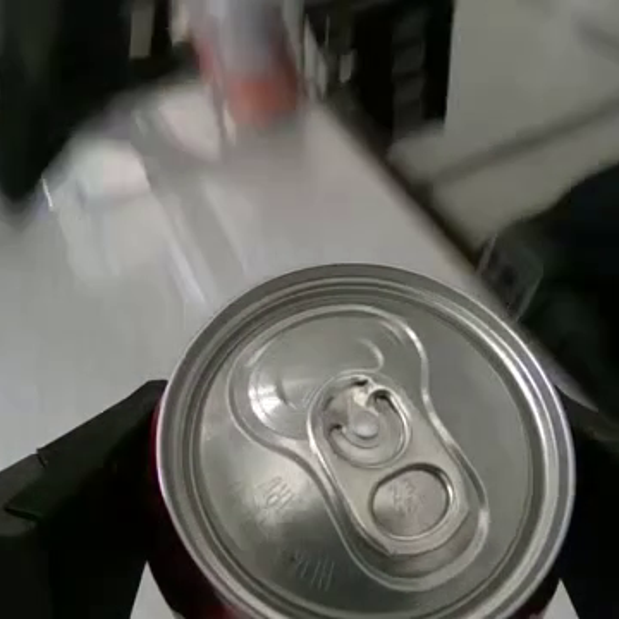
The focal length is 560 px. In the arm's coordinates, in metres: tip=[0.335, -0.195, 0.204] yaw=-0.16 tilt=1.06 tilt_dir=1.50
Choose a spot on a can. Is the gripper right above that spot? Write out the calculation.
Can: at (361, 441)
Spot straight below the gripper: (351, 411)
Offset right in the picture ~ 0.003 m
Offset up in the picture ~ -0.017 m
Picture right, in the arm's axes = (cos(yaw), sin(yaw)) = (cos(-0.16), sin(-0.16)) = (0.987, -0.159)
Picture up, in the arm's axes = (-sin(yaw), cos(yaw)) = (0.159, 0.987)
Move = offset right * picture right + offset up * picture up = 0.003 * (0.987, -0.159) + (-0.017) * (0.159, 0.987) = (0.000, -0.017) m
New position = tip + move = (0.335, -0.195) + (0.000, -0.017) = (0.335, -0.212) m
Distance to move = sqrt(0.000**2 + (-0.017)**2) = 0.017 m
Lined up (within 0.02 m)? 0.017 < 0.02, so yes
